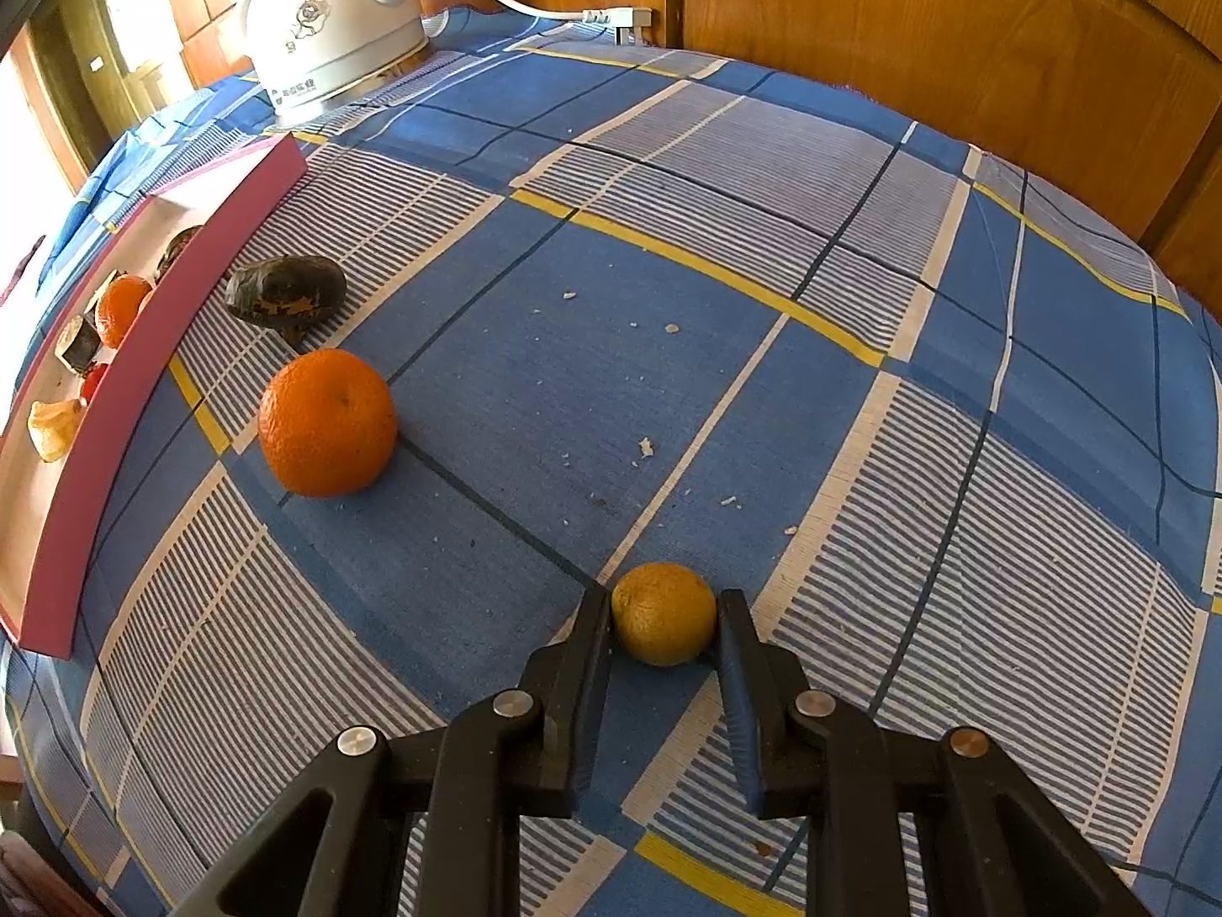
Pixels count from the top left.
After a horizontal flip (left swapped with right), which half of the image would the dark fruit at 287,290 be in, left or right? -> right
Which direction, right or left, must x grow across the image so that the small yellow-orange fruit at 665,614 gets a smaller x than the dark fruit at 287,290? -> left
